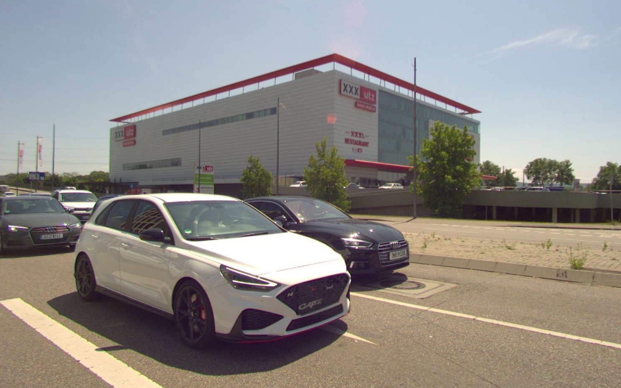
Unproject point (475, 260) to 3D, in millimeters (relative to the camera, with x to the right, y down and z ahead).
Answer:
(3103, 1218, 7848)

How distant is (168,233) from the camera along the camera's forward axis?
4.42 m

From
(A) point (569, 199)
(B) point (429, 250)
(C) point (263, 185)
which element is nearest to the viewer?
(B) point (429, 250)

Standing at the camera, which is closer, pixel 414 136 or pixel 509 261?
pixel 509 261

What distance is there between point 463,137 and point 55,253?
99.4 feet

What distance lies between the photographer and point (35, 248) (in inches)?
389

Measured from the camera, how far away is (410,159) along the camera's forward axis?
3485 centimetres

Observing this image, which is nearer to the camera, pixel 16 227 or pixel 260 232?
pixel 260 232

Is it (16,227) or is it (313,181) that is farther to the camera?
(313,181)

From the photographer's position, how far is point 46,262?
9008 millimetres

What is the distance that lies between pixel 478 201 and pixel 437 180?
4.25 metres

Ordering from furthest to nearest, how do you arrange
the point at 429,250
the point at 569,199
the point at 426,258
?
the point at 569,199 > the point at 429,250 > the point at 426,258

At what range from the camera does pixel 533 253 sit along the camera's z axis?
29.7 feet

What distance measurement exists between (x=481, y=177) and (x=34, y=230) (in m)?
30.4

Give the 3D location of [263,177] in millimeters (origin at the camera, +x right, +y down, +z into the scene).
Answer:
(-5729, -2018, 50679)

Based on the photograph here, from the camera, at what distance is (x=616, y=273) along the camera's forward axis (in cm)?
646

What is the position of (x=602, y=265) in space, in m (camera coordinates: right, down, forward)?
(5.10, 1.21, 7.29)

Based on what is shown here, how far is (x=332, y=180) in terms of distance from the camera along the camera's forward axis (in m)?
41.9

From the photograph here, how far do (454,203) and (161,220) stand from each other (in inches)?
1240

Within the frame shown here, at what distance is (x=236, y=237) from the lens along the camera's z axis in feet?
15.7

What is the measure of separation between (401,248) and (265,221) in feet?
8.79

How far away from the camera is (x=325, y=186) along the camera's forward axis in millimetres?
42347

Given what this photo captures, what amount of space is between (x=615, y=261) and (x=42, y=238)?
12369 millimetres
